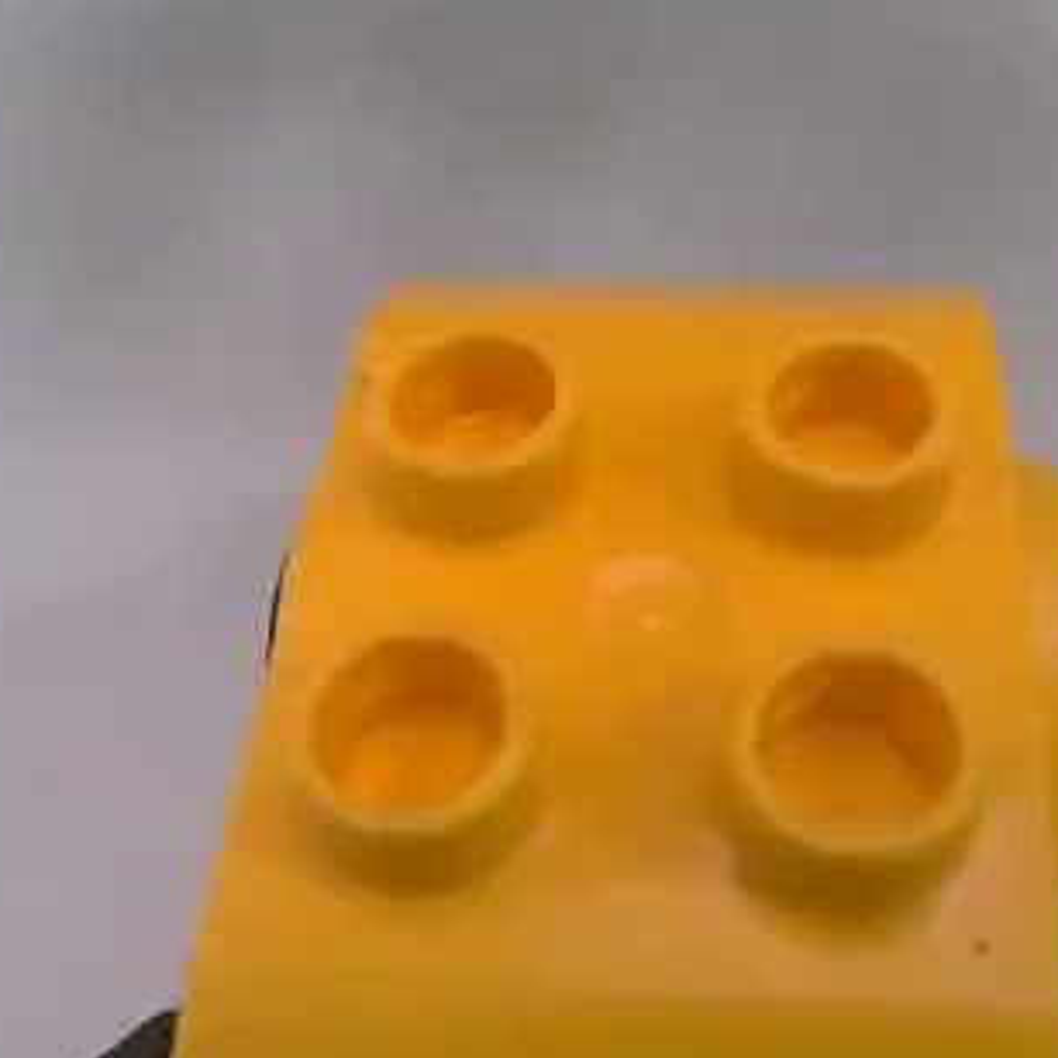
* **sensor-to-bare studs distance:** 7 cm.
